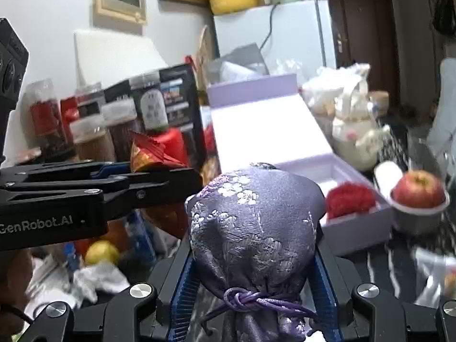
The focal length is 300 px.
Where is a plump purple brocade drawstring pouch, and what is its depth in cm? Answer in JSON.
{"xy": [256, 235], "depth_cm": 9.1}
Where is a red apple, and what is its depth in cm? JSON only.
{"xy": [418, 189], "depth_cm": 35.9}
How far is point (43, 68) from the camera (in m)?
0.468
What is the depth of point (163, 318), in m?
0.069
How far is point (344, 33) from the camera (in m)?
3.708
